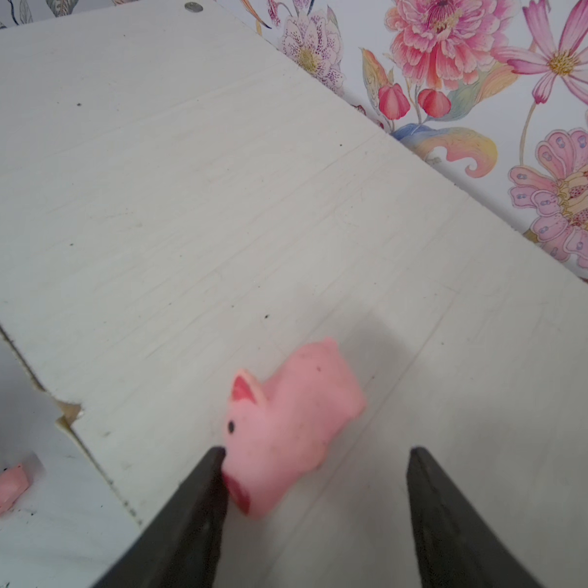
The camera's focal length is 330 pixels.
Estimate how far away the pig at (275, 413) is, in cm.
8.0
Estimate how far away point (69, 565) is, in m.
0.335
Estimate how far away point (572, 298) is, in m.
0.163
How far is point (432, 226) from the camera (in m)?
0.169
